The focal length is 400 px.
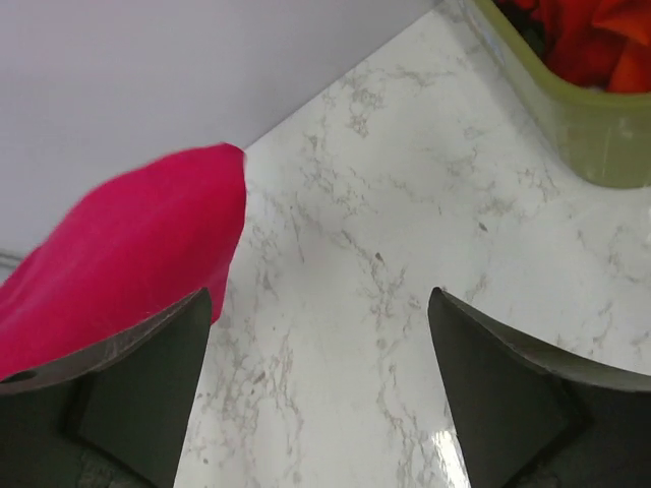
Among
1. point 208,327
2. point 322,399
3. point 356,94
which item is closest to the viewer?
point 208,327

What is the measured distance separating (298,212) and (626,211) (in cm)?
39.8

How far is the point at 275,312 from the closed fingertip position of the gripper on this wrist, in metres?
0.435

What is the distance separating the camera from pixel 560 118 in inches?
11.68

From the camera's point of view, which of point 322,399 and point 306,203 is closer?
point 322,399

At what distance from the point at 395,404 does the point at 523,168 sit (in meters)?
0.294

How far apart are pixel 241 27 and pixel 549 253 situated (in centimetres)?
47.5

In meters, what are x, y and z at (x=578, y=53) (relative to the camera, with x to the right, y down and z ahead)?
(0.208, -0.157, 0.322)

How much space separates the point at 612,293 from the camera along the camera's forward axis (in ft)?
1.157

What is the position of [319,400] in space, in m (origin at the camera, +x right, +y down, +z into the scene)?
(-0.005, 0.192, 0.490)

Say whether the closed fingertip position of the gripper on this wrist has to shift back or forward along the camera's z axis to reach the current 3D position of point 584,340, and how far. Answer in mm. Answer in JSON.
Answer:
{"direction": "forward", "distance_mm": 206}

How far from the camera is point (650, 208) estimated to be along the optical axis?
1.165ft

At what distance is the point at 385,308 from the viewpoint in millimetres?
476

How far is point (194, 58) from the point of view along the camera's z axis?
0.559m

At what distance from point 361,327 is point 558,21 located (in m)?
0.357

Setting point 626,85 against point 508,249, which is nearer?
point 626,85

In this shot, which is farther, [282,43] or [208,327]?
[282,43]

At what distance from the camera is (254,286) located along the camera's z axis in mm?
611

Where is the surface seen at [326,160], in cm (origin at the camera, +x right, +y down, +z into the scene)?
(0.3, -12.9, 60.2)

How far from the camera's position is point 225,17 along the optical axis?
1.704ft

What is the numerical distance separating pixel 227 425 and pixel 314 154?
16.59 inches

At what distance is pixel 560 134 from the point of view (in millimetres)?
333

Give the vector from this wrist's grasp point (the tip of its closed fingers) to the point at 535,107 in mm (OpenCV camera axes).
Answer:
(197, -148, 214)

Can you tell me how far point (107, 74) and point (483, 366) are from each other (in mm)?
627

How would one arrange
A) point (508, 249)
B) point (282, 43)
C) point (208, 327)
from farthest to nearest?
point (282, 43), point (508, 249), point (208, 327)

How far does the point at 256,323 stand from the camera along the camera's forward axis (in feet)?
1.922

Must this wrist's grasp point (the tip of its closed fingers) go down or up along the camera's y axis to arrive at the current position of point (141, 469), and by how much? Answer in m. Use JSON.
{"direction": "down", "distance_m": 0.032}
